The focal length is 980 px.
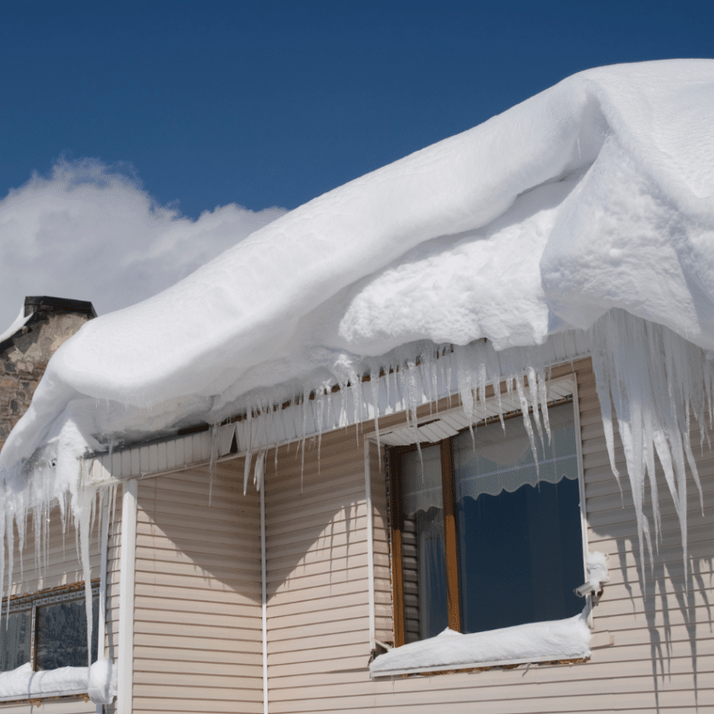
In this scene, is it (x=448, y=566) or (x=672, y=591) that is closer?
(x=672, y=591)

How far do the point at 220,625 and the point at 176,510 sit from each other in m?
0.89

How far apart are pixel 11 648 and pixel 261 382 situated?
3.55 m

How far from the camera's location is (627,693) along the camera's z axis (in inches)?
209

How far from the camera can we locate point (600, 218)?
4.52 meters

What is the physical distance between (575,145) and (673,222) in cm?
93

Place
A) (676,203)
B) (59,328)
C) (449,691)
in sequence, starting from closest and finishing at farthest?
1. (676,203)
2. (449,691)
3. (59,328)

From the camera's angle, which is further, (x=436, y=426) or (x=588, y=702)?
(x=436, y=426)

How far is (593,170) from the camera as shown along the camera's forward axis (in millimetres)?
4751

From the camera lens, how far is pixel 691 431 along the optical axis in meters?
5.38

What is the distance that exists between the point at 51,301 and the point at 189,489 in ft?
18.2

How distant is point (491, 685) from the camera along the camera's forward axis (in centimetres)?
589

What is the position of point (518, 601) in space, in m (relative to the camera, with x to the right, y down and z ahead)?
(0.99, 1.50, 6.02)

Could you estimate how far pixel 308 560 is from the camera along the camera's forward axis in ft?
23.4

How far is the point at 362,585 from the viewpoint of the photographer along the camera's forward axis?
6663mm

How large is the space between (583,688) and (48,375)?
415 centimetres

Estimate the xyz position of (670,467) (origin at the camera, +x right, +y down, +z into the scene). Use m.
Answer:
(1.48, 0.52, 4.69)

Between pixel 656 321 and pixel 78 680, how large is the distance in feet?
16.1

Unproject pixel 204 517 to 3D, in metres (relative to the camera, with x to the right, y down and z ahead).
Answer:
(-1.14, 1.20, 7.31)

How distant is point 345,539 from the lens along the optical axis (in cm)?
688

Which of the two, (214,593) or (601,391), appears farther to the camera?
(214,593)

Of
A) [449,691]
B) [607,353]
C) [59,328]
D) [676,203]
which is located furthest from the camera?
[59,328]

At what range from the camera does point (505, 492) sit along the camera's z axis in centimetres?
625
